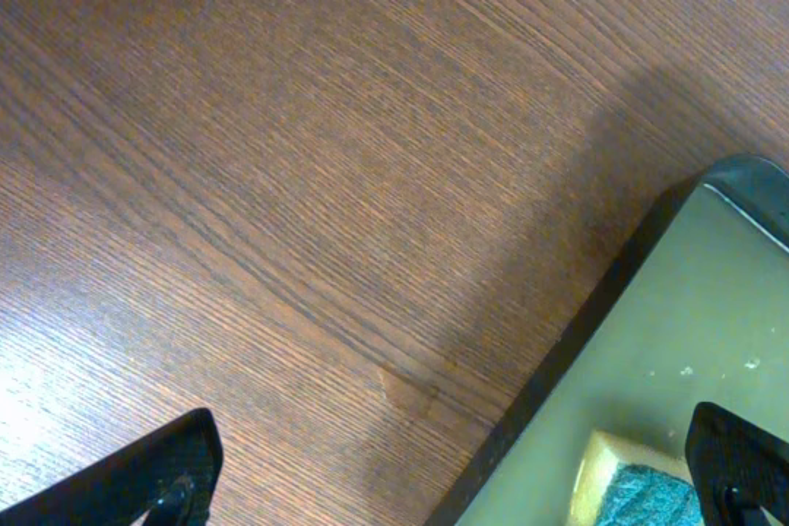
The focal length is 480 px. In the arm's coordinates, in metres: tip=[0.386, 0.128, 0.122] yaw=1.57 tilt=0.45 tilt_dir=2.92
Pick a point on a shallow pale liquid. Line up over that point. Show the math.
Shallow pale liquid: pixel (726, 330)
Going straight down, the gripper lands at: (426, 328)
Gap right in the picture ~ 0.153 m
Gap up in the picture ~ -0.003 m
Picture right, in the arm's axes = (cos(yaw), sin(yaw)) = (cos(1.57), sin(1.57)) = (0.001, 1.000)
Picture up, in the arm's axes = (-sin(yaw), cos(yaw)) = (-1.000, 0.001)
Move = gap right * picture right + gap up * picture up = 0.153 * (0.001, 1.000) + (-0.003) * (-1.000, 0.001) = (0.003, 0.153) m
New position = tip + move = (0.386, 0.128) + (0.003, 0.153) = (0.389, 0.281) m
Distance to move = sqrt(0.003**2 + 0.153**2) = 0.153 m
Already lined up (within 0.02 m)? 0.153 >= 0.02, so no
